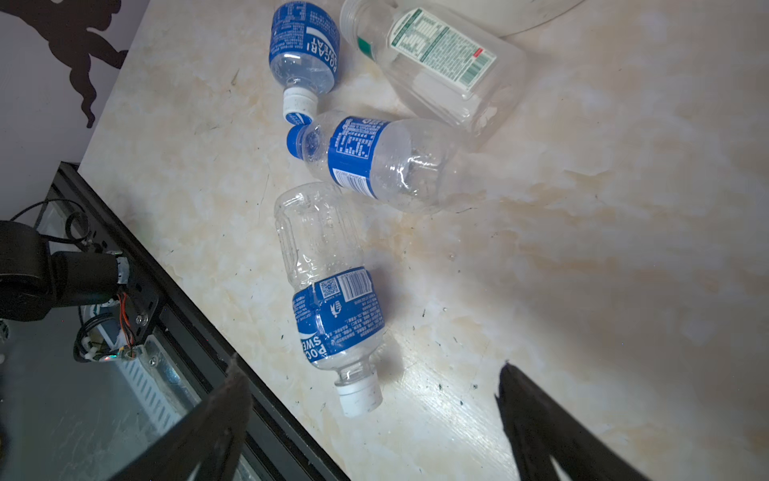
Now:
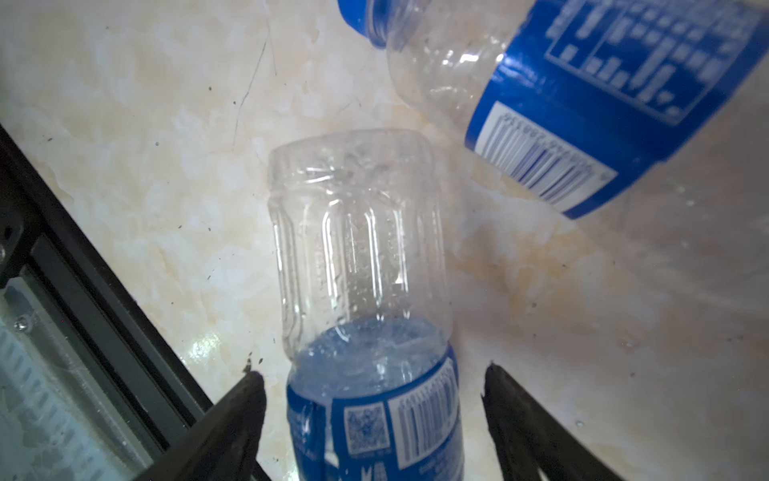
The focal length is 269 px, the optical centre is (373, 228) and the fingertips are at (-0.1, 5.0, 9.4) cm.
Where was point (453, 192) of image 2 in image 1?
[357, 210]
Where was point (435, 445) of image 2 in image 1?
[360, 294]
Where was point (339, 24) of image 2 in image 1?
[294, 158]
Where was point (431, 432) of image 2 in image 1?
[357, 288]
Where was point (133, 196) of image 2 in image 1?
[212, 266]
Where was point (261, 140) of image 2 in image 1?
[271, 216]
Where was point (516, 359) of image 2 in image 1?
[406, 284]
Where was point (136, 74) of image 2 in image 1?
[213, 205]
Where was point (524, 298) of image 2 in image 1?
[400, 250]
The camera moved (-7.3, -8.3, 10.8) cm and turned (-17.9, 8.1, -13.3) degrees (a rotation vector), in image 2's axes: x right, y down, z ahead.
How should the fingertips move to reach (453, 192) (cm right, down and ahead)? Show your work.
Match in image 1: (357, 210)
Lens distortion: small
Corrected for the turn = (357, 210) rotated by (17.9, -8.1, 13.3) degrees = (331, 112)
Disparity in x = 331 − 453 = -122 px
Pixels from centre = 331 − 373 = -42 px
Depth = (focal length × move right − pixels from centre × move ahead) ÷ disparity = (269 × (-7.3) − (-42) × 10.8) ÷ (-122) = (-1963.7 − (-453.6)) ÷ (-122) = -1510.1 ÷ (-122) = 12.4 cm
Right of the camera = (x − centre x) × depth ÷ focal length = (453 − 373) × 12.4 ÷ 269 = 3.7 cm
Down from the camera = (y − centre y) × depth ÷ focal length = (192 − 228) × 12.4 ÷ 269 = -1.7 cm
From the fingertips = (right, down, depth) − fingertips = (3.7, -1.7, 12.4) − (-0.1, 5.0, 9.4) = (3.8, -6.7, 3.0) cm
If I closed now, would that point be between the fingertips? no
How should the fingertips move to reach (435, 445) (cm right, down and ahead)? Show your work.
Match in image 1: (360, 294)
Lens distortion: small
Corrected for the turn = (360, 294) rotated by (17.9, -8.1, 13.3) degrees = (317, 201)
Disparity in y = 201 − 445 = -244 px
Pixels from centre = 201 − 228 = -27 px
Depth = (focal length × move down − pixels from centre × move ahead) ÷ disparity = (269 × (-8.3) − (-27) × 10.8) ÷ (-244) = (-2232.7 − (-291.6)) ÷ (-244) = -1941.1 ÷ (-244) = 8.0 cm
Right of the camera ≈ 1.8 cm
Down from the camera ≈ 6.0 cm
From the fingertips = (right, down, depth) − fingertips = (1.8, 6.0, 8.0) − (-0.1, 5.0, 9.4) = (1.9, 1.0, -1.4) cm
If I closed now, would that point be between the fingertips? yes
